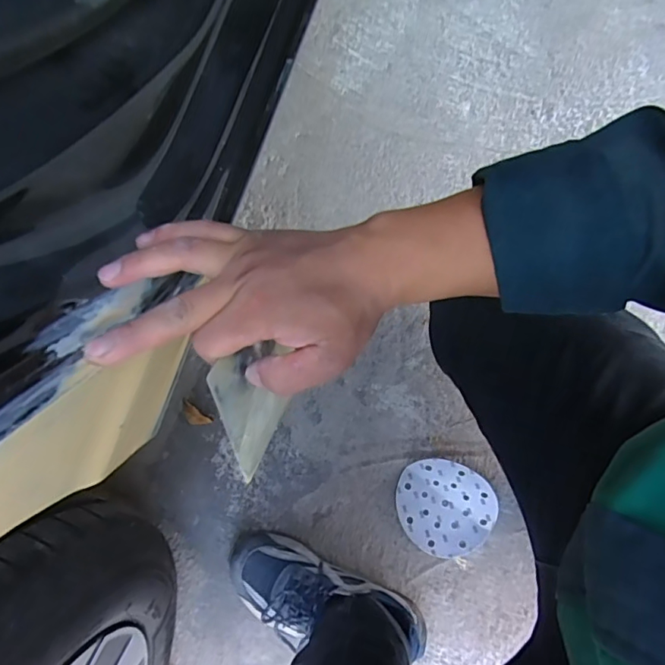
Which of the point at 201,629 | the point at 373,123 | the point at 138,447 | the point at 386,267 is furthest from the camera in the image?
the point at 373,123

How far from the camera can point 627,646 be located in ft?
0.703

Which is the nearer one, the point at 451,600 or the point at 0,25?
the point at 0,25

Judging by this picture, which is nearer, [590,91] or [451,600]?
[451,600]

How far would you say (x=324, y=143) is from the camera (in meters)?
0.858

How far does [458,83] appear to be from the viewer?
2.912 ft

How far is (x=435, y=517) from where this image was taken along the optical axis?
71.2 centimetres

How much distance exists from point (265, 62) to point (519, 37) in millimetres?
631

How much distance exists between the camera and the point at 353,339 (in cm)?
29.3

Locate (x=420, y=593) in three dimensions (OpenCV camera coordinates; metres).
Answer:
(0.123, 0.367, 0.690)

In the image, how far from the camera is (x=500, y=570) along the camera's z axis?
2.304ft

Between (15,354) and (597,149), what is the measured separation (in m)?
0.341

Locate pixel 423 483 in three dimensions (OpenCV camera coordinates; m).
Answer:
(0.133, 0.222, 0.721)

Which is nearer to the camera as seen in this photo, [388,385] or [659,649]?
[659,649]

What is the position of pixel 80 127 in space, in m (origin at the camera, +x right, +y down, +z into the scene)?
(-0.170, -0.138, 0.331)

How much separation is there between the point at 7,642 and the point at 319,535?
48.8 centimetres

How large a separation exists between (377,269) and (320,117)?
676mm

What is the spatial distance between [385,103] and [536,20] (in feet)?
1.120

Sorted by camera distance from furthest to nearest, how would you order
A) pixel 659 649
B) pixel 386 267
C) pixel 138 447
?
pixel 138 447, pixel 386 267, pixel 659 649

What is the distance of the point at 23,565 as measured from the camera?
30.1 cm

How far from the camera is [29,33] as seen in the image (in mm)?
337

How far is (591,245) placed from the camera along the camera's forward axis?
0.288 m

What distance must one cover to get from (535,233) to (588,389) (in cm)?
23.8
